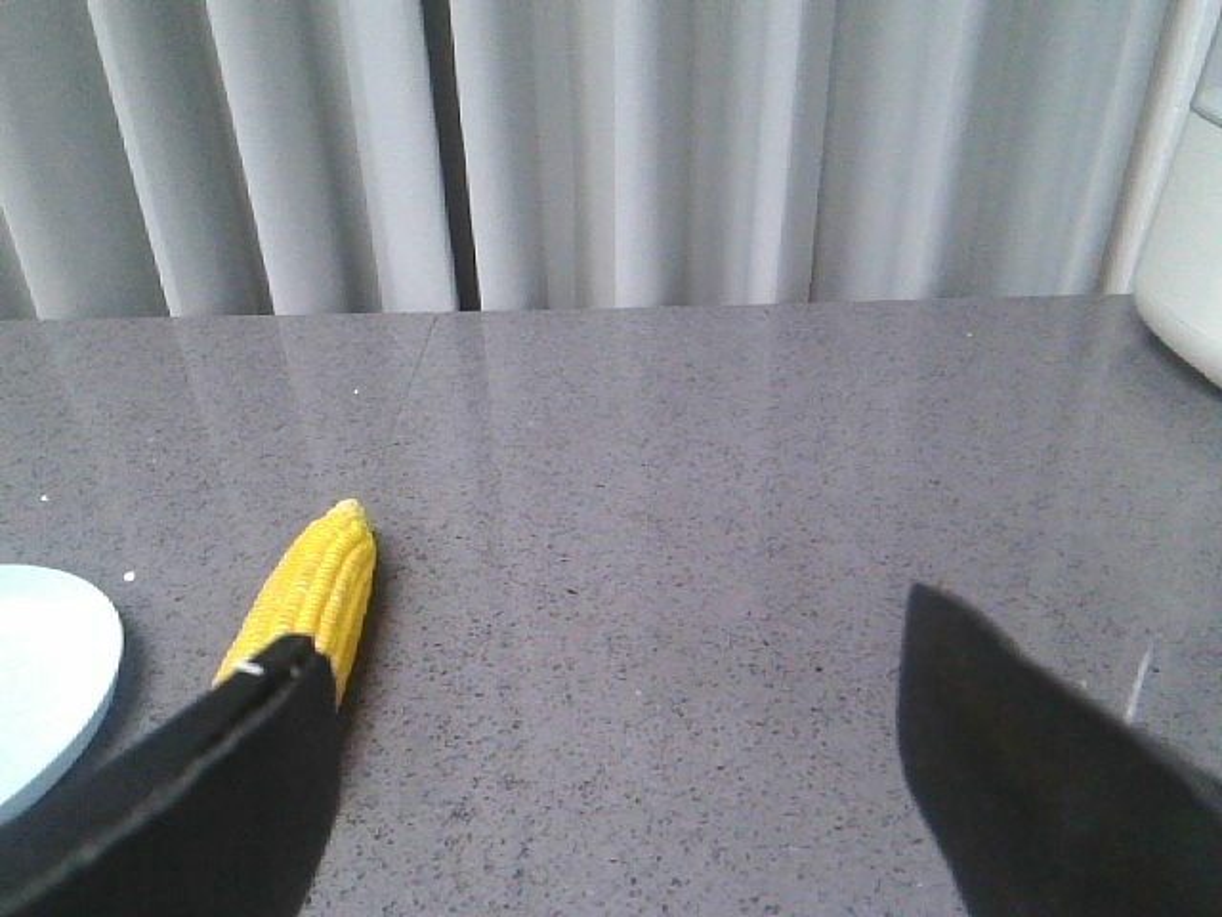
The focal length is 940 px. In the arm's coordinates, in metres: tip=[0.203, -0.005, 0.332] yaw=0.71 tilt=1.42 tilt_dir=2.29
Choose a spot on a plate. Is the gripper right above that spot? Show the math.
Plate: pixel (62, 631)
Spot straight below the gripper: below the image
Error right in the image: about -0.272 m
Error up in the image: about 0.255 m
Image right, in the arm's axes = (cos(yaw), sin(yaw)) = (cos(0.71), sin(0.71)) = (0.758, 0.652)
Image up, in the arm's axes = (-sin(yaw), cos(yaw)) = (-0.652, 0.758)
Move = error right * image right + error up * image up = -0.272 * (0.758, 0.652) + 0.255 * (-0.652, 0.758) = (-0.372, 0.016) m
Target = tip + move = (0.203, -0.005) + (-0.372, 0.016) = (-0.169, 0.011) m
Distance to move = sqrt((-0.372)^2 + 0.016^2) = 0.372 m
Lined up (within 0.02 m)? 0.372 >= 0.02, so no
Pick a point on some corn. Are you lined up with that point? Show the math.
Corn: pixel (316, 597)
Spot straight below the gripper: below the image
Error right in the image: about -0.140 m
Error up in the image: about 0.234 m
Image right, in the arm's axes = (cos(yaw), sin(yaw)) = (cos(0.71), sin(0.71)) = (0.758, 0.652)
Image up, in the arm's axes = (-sin(yaw), cos(yaw)) = (-0.652, 0.758)
Move = error right * image right + error up * image up = -0.140 * (0.758, 0.652) + 0.234 * (-0.652, 0.758) = (-0.259, 0.086) m
Target = tip + move = (0.203, -0.005) + (-0.259, 0.086) = (-0.056, 0.081) m
Distance to move = sqrt((-0.259)^2 + 0.086^2) = 0.273 m
Lined up (within 0.02 m)? 0.273 >= 0.02, so no
